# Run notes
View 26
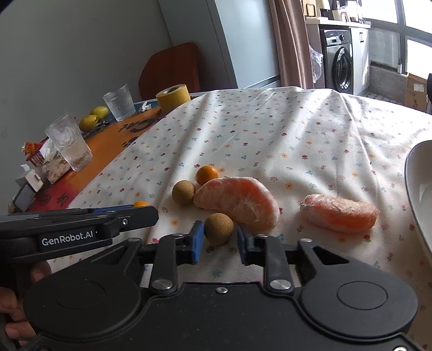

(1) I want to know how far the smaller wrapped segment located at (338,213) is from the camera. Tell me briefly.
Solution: 5.6 inches or so.
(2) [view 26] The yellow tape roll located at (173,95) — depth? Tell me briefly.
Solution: Approximately 17.4 inches.
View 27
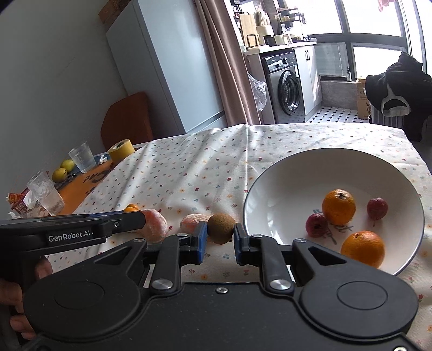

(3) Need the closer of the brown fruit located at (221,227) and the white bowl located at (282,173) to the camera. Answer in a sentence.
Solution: The brown fruit is closest.
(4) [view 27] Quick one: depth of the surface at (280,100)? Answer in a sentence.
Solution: It's roughly 63.4 inches from the lens.
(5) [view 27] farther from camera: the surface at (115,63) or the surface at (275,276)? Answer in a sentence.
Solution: The surface at (115,63) is farther.
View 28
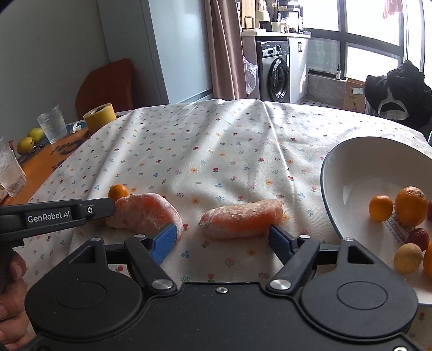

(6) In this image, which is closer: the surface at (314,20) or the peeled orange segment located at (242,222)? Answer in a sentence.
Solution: The peeled orange segment located at (242,222) is closer to the camera.
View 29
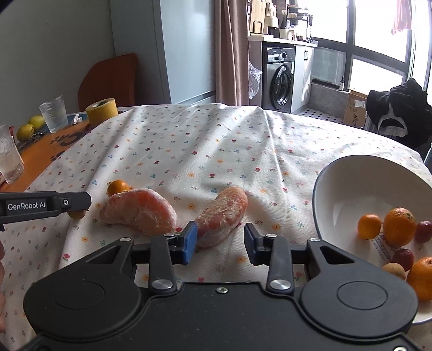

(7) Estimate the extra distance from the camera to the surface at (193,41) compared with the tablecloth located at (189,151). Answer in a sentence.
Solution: It's 22.0 inches farther away.
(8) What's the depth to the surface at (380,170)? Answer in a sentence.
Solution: The surface at (380,170) sits about 7.7 inches away.
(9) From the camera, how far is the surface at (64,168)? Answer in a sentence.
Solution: The camera is 10.8 inches from the surface at (64,168).
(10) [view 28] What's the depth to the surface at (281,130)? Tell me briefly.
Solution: Somewhere near 11.7 inches.
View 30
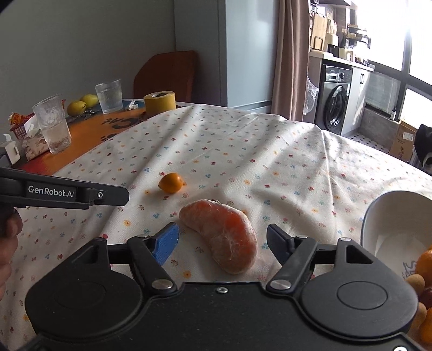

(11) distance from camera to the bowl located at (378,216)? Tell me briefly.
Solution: Close to 6.2 inches.
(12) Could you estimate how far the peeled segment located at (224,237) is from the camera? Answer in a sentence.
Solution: Its depth is about 6.0 inches.
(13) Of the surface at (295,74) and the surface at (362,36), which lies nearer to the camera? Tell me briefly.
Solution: The surface at (295,74), it seems.
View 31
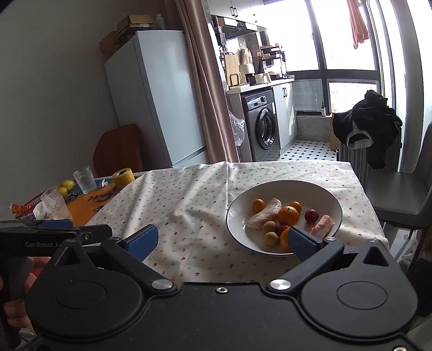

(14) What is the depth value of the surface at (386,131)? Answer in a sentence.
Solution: I'd estimate 32.1 inches.
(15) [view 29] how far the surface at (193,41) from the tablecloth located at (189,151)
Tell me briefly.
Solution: About 34.0 inches apart.
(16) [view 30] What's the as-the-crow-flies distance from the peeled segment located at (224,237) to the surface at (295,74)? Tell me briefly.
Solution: 45.3 inches or so.
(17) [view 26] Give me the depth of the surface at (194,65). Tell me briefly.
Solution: Roughly 35.3 inches from the viewpoint.
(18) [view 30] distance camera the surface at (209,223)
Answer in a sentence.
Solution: It's about 6.1 inches away.
